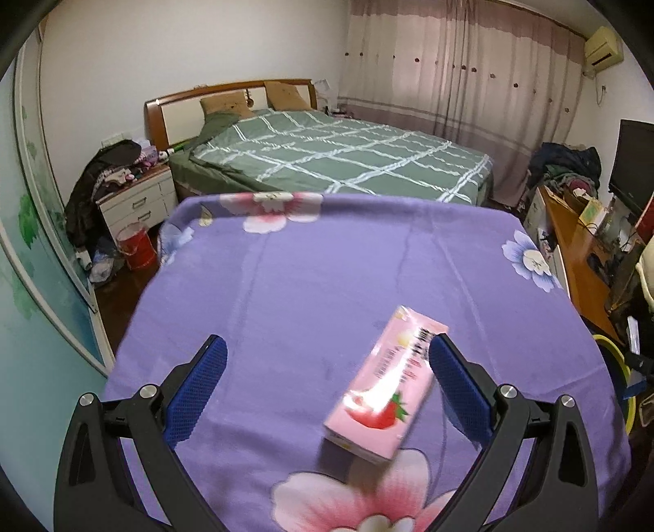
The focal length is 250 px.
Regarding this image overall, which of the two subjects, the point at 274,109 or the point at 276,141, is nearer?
the point at 276,141

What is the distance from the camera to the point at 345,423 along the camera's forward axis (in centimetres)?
13.1

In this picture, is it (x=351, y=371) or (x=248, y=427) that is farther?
(x=351, y=371)

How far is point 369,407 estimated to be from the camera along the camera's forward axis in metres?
0.14

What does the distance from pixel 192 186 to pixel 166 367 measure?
1.47 metres

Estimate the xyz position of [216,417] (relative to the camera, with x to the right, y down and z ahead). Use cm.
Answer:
(-8.5, 11.5, 15.9)

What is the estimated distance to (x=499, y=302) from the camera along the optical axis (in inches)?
10.08

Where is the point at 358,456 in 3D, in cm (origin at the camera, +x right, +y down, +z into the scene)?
(2.5, 13.4, 14.3)

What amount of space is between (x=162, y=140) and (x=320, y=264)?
6.516 feet

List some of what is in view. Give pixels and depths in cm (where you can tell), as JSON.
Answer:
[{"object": "wooden desk", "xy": [572, 258]}, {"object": "air conditioner", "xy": [603, 51]}, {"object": "double bed", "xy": [327, 160], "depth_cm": 113.8}, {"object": "wooden headboard", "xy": [180, 118], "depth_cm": 149.5}, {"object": "white bedside cabinet", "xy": [137, 203], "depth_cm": 129.3}, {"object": "dark screen", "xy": [634, 164]}]

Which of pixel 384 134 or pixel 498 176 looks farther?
pixel 498 176

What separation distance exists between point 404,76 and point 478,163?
1.79 meters

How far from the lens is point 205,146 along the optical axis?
1.41 metres

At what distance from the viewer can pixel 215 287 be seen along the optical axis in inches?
10.48

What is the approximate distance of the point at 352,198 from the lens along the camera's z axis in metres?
0.38

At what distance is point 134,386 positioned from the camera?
16.5 centimetres

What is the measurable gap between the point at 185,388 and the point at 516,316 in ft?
1.08

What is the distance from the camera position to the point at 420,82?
84.65 inches
